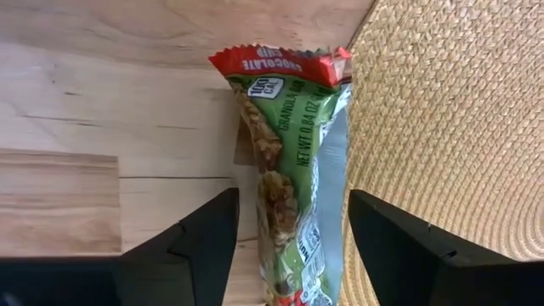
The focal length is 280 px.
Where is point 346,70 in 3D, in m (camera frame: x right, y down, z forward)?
(0.017, -0.020, 0.066)

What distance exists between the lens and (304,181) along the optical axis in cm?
7.2

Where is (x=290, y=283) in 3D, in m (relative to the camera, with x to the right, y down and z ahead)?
(0.005, 0.042, 0.090)

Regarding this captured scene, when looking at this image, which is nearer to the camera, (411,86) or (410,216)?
(410,216)

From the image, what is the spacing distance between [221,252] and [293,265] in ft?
0.077

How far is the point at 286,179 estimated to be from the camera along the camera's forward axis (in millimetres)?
73

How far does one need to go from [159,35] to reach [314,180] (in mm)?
62

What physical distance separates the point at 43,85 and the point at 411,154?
0.139 meters

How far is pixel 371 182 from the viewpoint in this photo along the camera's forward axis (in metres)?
0.125

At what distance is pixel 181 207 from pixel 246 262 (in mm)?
45

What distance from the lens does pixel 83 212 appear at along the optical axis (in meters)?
0.103

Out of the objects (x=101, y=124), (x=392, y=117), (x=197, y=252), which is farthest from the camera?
(x=392, y=117)

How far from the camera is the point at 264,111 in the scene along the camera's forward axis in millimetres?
72

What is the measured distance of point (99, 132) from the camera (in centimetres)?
9.1

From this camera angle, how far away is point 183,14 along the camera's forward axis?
0.263 feet

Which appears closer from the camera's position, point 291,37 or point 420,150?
point 291,37

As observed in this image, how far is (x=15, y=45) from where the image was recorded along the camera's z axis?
2.95 inches

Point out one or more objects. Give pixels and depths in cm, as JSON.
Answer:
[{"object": "round woven mat", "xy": [450, 111], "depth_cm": 11.7}, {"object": "granola bar", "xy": [289, 144], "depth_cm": 6.9}]
